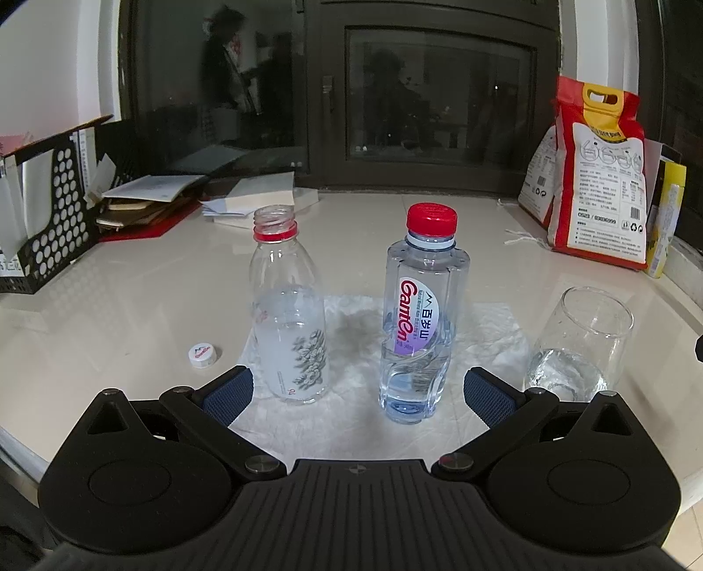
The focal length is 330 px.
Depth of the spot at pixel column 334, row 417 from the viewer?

~27.7 centimeters.

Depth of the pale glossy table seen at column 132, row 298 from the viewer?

~44.1 centimeters.

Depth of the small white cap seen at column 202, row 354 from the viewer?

~32.4 centimeters.

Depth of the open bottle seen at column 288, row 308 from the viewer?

~23.2 centimeters.

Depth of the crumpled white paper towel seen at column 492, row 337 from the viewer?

~36.9 centimeters.

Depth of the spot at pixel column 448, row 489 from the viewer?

~5.2 centimeters.

